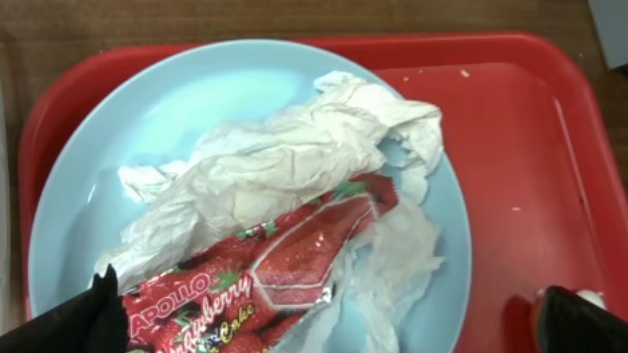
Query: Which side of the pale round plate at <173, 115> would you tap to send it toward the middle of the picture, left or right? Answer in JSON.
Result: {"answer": "left"}
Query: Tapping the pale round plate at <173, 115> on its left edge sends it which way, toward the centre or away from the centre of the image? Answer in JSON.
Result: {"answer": "toward the centre"}
